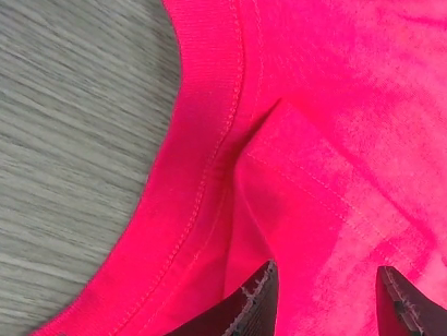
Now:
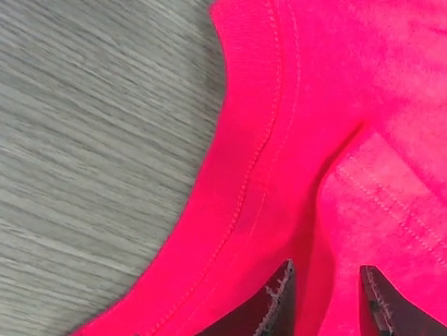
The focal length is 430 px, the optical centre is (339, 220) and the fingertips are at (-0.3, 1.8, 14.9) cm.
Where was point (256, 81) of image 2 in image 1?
[212, 68]
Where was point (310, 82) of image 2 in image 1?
[274, 69]
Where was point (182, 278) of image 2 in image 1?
[135, 284]
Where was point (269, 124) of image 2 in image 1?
[230, 116]
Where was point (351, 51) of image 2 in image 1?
[319, 36]
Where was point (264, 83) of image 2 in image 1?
[223, 71]
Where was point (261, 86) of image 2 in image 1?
[219, 75]
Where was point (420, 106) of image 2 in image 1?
[390, 96]
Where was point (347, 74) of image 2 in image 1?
[314, 61]
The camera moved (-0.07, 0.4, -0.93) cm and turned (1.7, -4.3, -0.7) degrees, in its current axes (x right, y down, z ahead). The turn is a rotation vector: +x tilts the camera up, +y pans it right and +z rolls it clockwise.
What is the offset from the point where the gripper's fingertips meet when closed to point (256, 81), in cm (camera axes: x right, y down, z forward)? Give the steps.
Match in image 1: (212, 68)
Lens distortion: small
With the camera's turn undone = (212, 68) rotated by (-1.7, 4.3, 0.7) degrees = (249, 84)
Disparity in x = 249 - 256 = -7 px, too small to triangulate
Estimated depth ~ 14.7 cm
Right of the camera = (x - centre x) * depth / focal length = (256 - 339) * 14.7 / 430 = -2.8 cm
Down from the camera = (y - centre y) * depth / focal length = (81 - 220) * 14.7 / 430 = -4.8 cm
From the fingertips = (right, down, depth) - fingertips = (-2.8, -4.8, 14.7) - (-0.3, 1.8, 14.9) = (-2.5, -6.6, -0.2) cm
Would closing now pinch that exact spot? no
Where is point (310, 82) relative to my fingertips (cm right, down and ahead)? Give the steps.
Match in image 1: (274, 69)
Lens distortion: small
With the camera's turn undone = (274, 69) rotated by (-1.7, 4.3, 0.7) degrees = (309, 84)
Disparity in y = 84 - 82 = 2 px, too small to triangulate
Estimated depth ~ 16.1 cm
Right of the camera = (x - centre x) * depth / focal length = (310 - 339) * 16.1 / 430 = -1.1 cm
Down from the camera = (y - centre y) * depth / focal length = (82 - 220) * 16.1 / 430 = -5.2 cm
From the fingertips = (right, down, depth) - fingertips = (-1.1, -5.2, 16.1) - (-0.3, 1.8, 14.9) = (-0.8, -7.0, 1.2) cm
Would closing now pinch that exact spot? no
